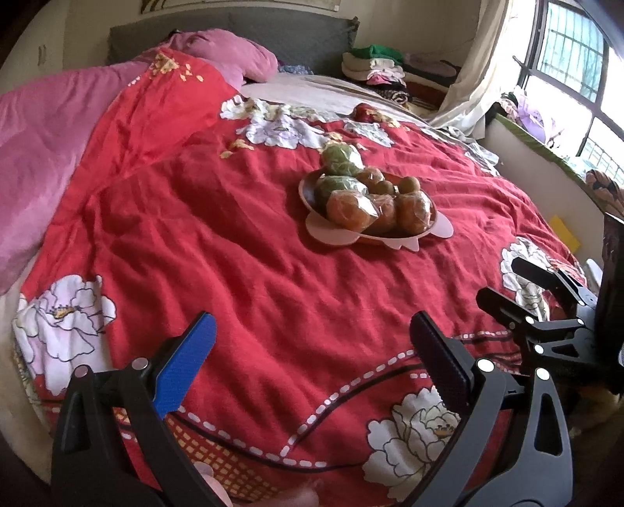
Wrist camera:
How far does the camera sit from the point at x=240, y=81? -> 65.5 cm
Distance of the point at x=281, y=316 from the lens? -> 15.1 cm
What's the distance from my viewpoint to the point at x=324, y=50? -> 148.1 cm
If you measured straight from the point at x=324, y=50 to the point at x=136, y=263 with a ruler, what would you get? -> 215.0 cm
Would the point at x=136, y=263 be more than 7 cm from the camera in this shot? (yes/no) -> yes
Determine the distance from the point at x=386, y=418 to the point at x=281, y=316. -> 9.5 cm
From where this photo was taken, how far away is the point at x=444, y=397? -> 6.7 cm
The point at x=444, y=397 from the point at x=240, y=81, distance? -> 91.8 cm
